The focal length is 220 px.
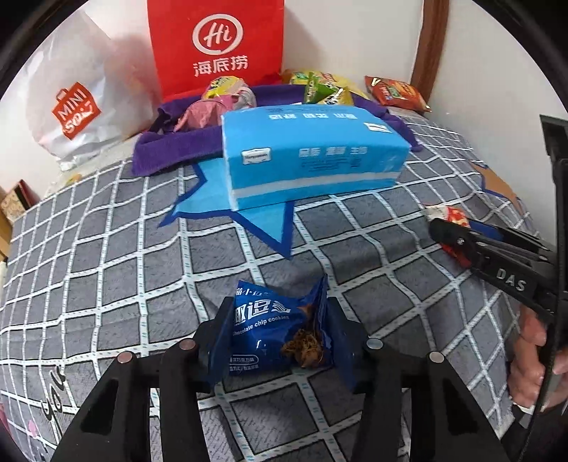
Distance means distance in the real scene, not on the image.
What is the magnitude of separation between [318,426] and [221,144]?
24.3 cm

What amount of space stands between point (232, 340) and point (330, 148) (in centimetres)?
13.5

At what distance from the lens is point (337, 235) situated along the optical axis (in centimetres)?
15.5

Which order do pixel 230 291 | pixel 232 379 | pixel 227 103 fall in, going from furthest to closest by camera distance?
pixel 227 103
pixel 230 291
pixel 232 379

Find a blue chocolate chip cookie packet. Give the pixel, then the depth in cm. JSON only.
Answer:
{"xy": [277, 327], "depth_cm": 9.7}

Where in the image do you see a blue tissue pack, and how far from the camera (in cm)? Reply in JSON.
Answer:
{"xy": [312, 156], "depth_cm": 14.3}

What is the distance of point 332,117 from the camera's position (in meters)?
0.156

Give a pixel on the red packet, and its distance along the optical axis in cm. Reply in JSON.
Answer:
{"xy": [447, 215], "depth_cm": 14.0}

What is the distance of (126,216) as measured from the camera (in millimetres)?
167

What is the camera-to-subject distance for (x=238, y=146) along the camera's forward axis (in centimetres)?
13.0

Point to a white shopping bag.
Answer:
[78,107]

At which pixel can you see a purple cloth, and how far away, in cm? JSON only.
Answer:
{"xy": [167, 149], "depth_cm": 18.4}

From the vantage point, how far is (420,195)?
0.616ft

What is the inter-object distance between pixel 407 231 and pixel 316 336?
120mm

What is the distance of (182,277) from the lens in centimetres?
13.2

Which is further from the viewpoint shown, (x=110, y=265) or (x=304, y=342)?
(x=110, y=265)

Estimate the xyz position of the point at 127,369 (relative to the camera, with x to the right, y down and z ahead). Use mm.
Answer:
(-54, 44, 55)

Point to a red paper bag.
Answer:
[217, 46]

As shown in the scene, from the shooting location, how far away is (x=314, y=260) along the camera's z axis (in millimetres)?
141

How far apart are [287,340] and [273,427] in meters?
0.049

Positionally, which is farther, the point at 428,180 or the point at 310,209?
the point at 428,180

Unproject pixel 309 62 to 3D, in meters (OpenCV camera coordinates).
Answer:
(0.069, -0.435, 0.376)

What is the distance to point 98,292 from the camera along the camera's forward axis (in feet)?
0.398
